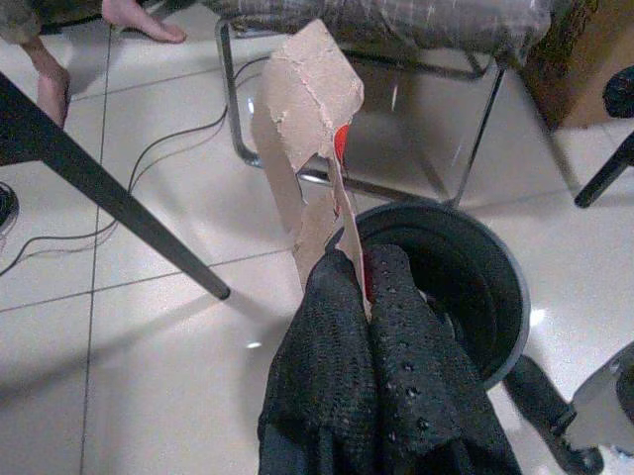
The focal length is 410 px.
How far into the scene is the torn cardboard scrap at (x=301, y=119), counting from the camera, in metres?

0.125 m

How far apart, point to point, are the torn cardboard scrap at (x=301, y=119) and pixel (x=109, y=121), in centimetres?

93.3 cm

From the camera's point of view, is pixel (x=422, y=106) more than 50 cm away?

yes

